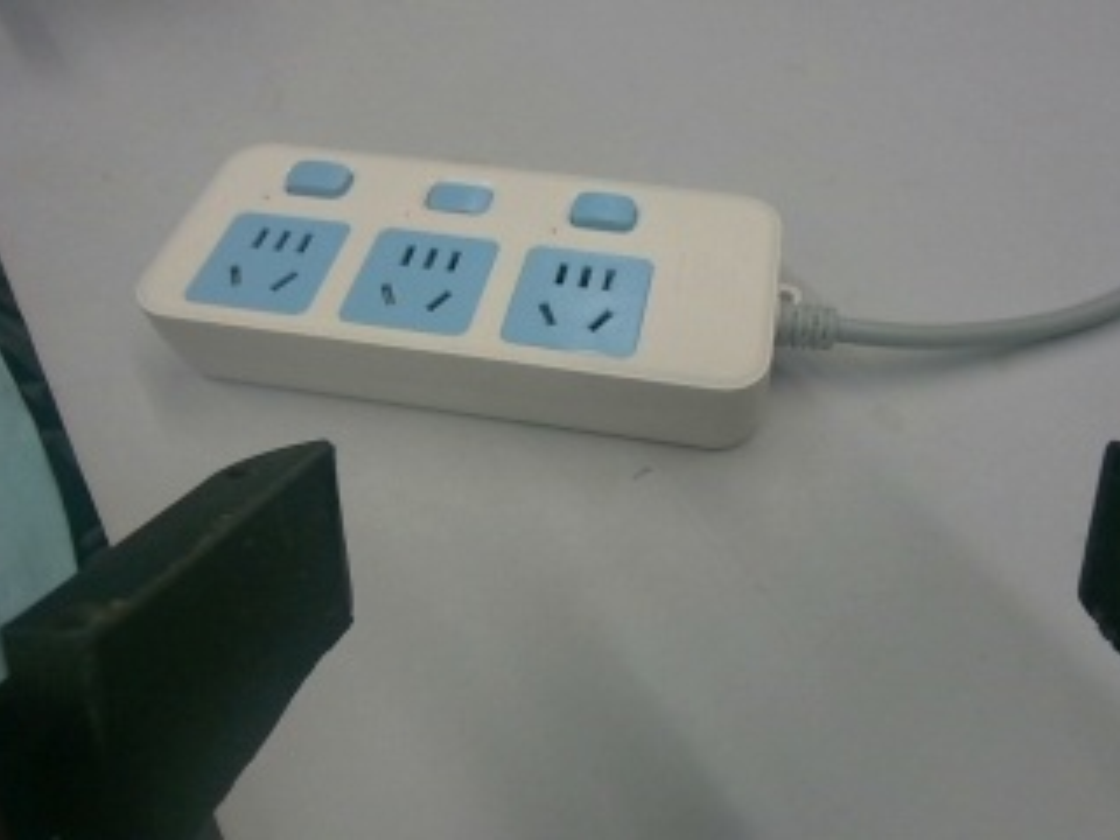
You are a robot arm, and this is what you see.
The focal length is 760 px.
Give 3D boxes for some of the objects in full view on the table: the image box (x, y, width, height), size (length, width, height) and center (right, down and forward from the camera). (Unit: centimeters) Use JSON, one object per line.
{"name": "white power strip", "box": [140, 147, 640, 301], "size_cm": [16.1, 7.0, 3.1], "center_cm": [-2.3, -3.6, 21.7]}

